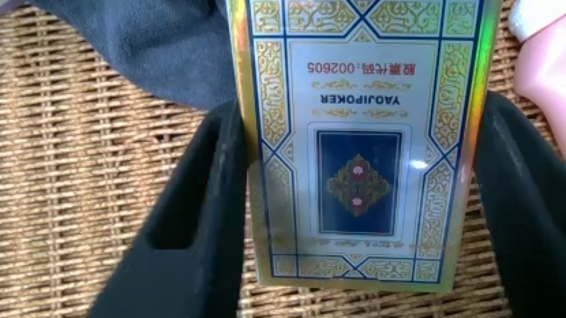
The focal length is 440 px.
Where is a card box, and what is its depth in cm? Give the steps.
Position in the image: (358, 124)
Edges: (244, 125), (479, 129)
Size in the image = √((479 - 244)² + (129 - 125)²) = 235 px
Real size ≈ 6.1 cm
Distance from the camera = focal length × real size / size in the image = 440 × 6.1 / 235 = 11.4 cm
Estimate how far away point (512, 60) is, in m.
0.22
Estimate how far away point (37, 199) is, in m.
0.20
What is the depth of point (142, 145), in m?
0.21
